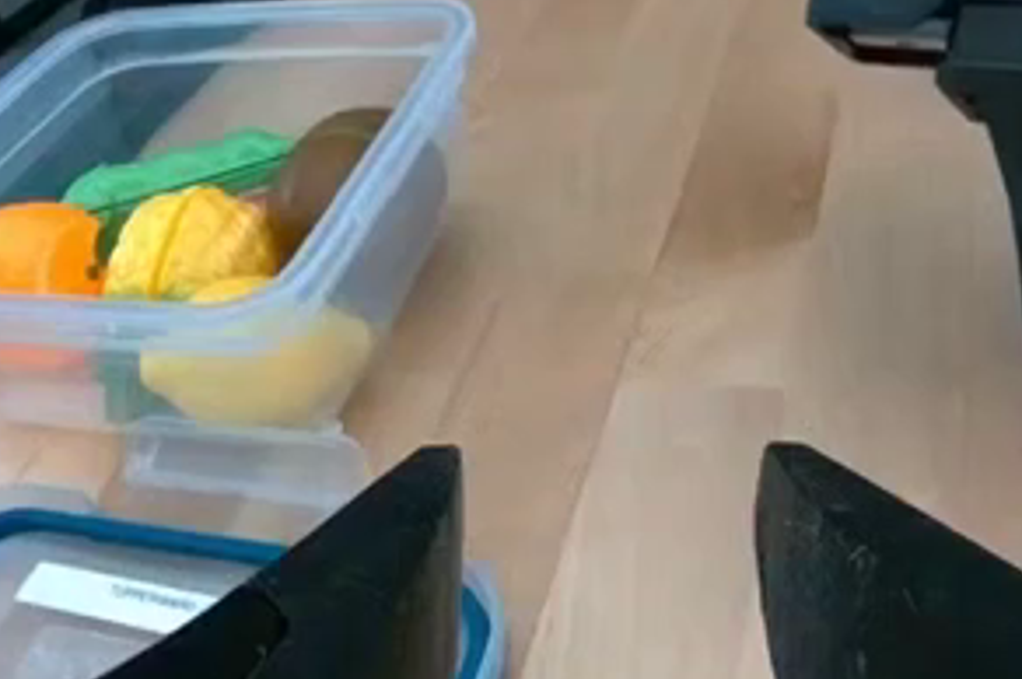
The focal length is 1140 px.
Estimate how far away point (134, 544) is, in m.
0.298
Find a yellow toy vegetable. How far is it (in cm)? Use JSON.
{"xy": [197, 236], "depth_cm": 33.9}
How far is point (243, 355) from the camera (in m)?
0.273
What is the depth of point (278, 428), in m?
0.308
